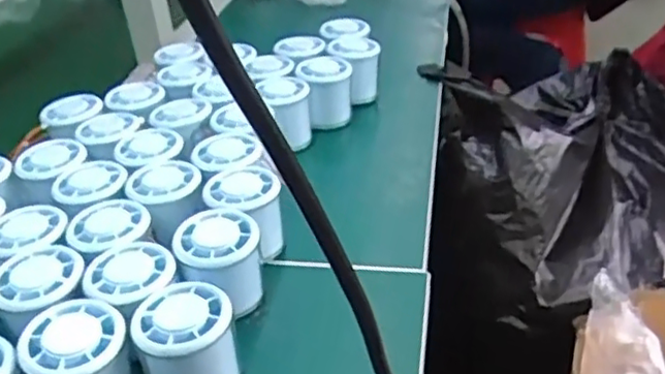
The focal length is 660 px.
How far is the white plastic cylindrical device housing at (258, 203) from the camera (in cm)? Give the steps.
Edge pixels: (263, 167), (263, 260)
Actual size: about 7.1 cm
Size in the image = 260 - 167 = 93 px
Distance from the camera = focal length * actual size / size in the image = 660 * 7.1 / 93 = 50.4 cm
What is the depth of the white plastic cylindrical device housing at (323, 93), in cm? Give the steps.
Edge pixels: (323, 55), (323, 130)
Actual size: about 7.5 cm
Size in the image = 130 - 55 = 75 px
Distance from the camera = focal length * actual size / size in the image = 660 * 7.5 / 75 = 66.0 cm
